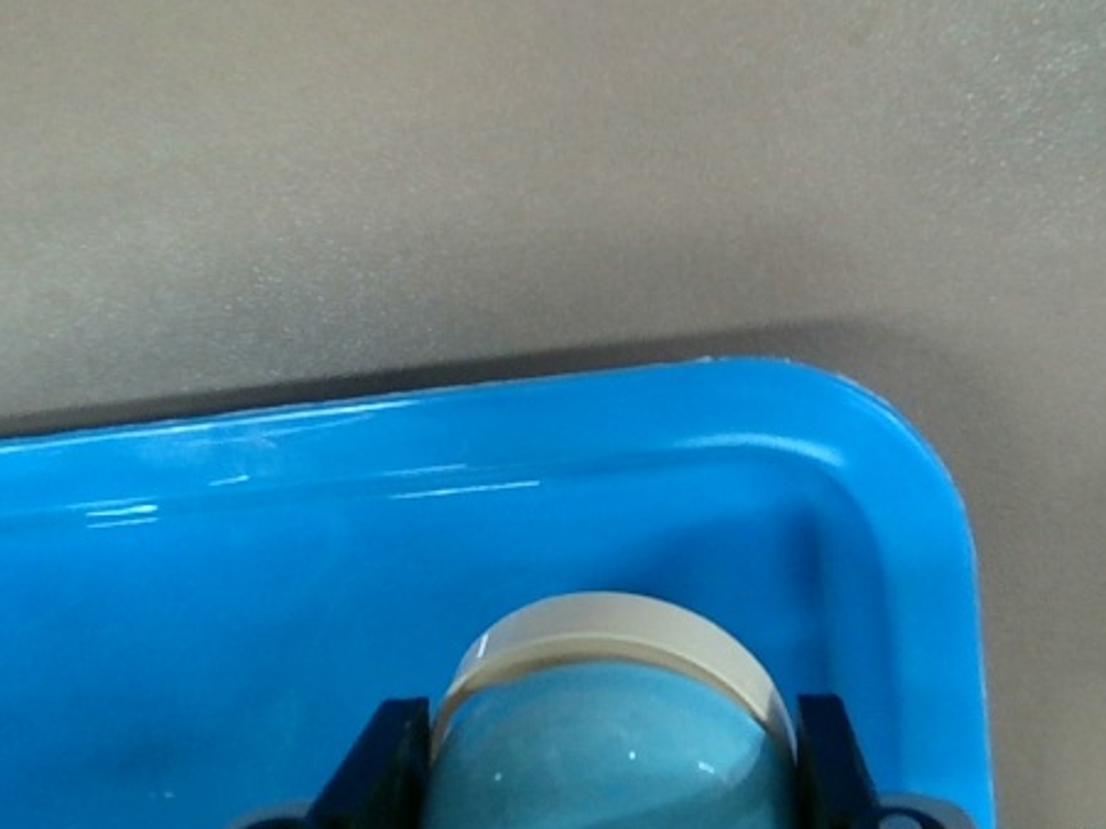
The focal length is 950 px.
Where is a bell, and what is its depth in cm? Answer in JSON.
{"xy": [594, 817], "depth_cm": 12.3}
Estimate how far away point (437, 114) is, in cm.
17.9
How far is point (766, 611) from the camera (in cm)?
18.5
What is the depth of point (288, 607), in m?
0.199
